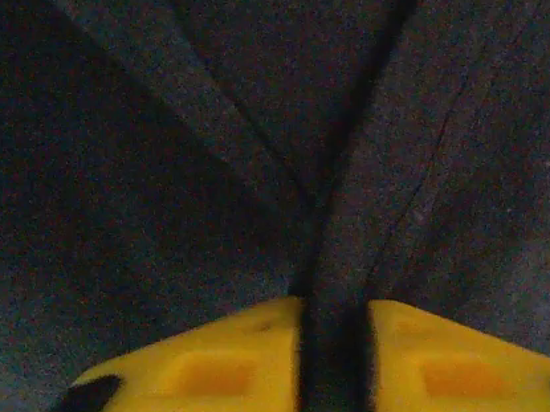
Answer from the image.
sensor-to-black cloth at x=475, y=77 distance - 10 cm
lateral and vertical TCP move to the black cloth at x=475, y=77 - right 3 cm, up 4 cm
